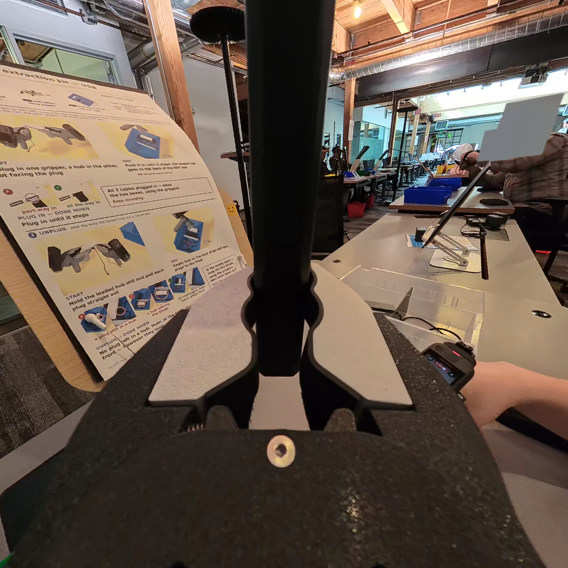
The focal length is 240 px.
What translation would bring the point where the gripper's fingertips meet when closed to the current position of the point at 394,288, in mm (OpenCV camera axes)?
(293, 20, 486)

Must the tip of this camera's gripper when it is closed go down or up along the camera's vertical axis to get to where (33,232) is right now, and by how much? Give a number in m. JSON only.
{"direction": "up", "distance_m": 0.047}

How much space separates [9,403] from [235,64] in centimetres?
623.7

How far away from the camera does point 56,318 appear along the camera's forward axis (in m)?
0.269

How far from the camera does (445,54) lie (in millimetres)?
4283

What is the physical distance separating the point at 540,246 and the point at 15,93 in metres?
2.557

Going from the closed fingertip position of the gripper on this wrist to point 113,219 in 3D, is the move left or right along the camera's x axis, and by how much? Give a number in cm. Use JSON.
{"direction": "left", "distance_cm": 22.7}

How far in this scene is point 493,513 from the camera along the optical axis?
4.5 centimetres

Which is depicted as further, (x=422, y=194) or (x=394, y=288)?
(x=422, y=194)

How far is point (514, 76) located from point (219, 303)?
7.476 metres

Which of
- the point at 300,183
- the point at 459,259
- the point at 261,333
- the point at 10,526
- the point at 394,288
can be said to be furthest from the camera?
the point at 459,259

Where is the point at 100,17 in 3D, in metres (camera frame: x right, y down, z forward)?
(-2.115, -3.064, 2.741)

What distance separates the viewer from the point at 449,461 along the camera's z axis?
5.2cm

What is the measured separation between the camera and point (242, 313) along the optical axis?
0.092m

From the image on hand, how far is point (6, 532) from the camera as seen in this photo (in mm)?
278

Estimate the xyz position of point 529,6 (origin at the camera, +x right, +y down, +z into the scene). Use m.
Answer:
(3.668, -4.145, 3.558)

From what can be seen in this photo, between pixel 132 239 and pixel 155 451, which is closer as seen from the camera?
pixel 155 451

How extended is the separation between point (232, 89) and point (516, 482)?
2260mm

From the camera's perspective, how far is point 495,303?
655mm

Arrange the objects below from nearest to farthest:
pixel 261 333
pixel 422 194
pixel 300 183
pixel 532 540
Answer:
1. pixel 300 183
2. pixel 261 333
3. pixel 532 540
4. pixel 422 194

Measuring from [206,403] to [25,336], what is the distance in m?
2.700

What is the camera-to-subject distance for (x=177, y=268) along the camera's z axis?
0.376m

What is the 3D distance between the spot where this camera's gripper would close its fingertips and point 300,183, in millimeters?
69

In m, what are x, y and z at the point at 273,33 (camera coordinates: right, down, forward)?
(-0.003, -0.065, 0.062)

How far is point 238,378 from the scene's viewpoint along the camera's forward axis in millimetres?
68

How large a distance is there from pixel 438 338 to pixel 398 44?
6.564 metres

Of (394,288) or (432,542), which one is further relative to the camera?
(394,288)
